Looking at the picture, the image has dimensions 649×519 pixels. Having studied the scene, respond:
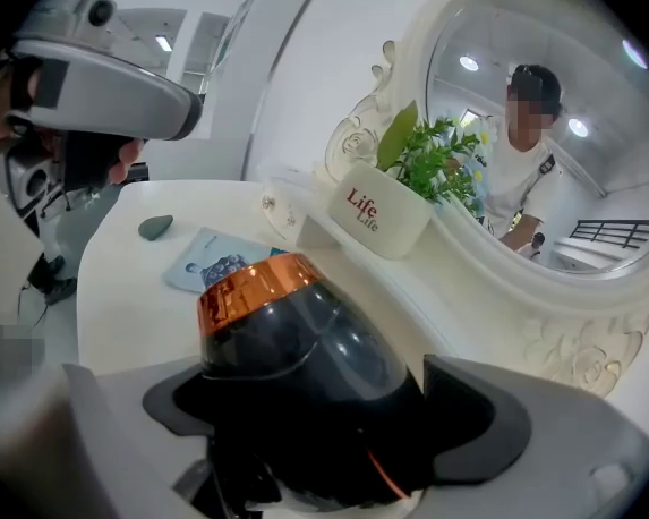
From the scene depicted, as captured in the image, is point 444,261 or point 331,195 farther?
point 331,195

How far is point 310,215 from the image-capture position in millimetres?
225

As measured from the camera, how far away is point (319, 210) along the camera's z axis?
224 millimetres

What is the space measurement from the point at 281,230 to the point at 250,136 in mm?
1025

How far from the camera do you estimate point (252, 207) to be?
336 millimetres

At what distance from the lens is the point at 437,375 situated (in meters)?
0.08

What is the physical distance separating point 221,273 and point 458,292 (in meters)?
0.32

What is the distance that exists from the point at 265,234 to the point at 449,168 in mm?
272

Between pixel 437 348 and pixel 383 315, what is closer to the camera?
pixel 437 348

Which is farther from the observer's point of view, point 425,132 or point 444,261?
point 444,261

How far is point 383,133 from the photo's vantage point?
0.814 feet

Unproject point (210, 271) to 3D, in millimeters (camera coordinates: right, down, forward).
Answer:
(-140, 13, 185)

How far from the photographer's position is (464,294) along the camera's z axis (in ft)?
0.64

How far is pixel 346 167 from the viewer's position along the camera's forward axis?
0.31 metres

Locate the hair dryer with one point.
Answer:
[289,343]

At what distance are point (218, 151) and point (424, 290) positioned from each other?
123.5 cm

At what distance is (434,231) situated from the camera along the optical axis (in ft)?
0.70

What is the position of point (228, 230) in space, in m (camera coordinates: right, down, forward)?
(-0.155, -0.048, 0.254)
